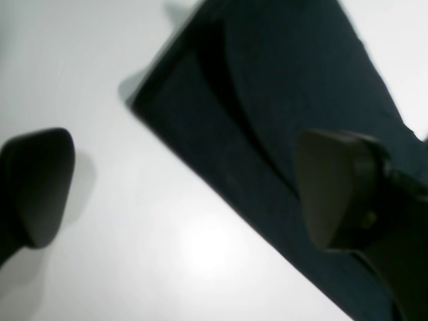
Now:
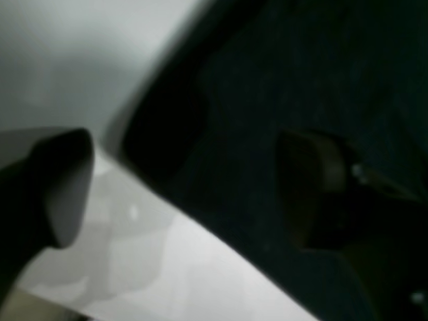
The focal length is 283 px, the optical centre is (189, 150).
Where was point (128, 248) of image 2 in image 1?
[30, 301]
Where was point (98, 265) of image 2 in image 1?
[1, 318]
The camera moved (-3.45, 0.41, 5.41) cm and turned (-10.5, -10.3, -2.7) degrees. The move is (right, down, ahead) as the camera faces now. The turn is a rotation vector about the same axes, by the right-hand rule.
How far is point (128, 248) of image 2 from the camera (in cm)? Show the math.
Same point in image 1: (30, 301)
Lens distortion: small
With the camera's turn undone = (30, 301) rotated by (10.5, 10.3, 2.7) degrees = (95, 226)
Shift in x = 95 - 128 = -33 px
Pixels from centre = 95 - 189 = -94 px
Depth = (focal length * move right - pixels from centre * move ahead) / shift = (283 * (-3.45) - (-94) * 5.41) / (-33) = (-976.35 - (-508.54)) / (-33) = -467.81 / (-33) = 14.2 cm
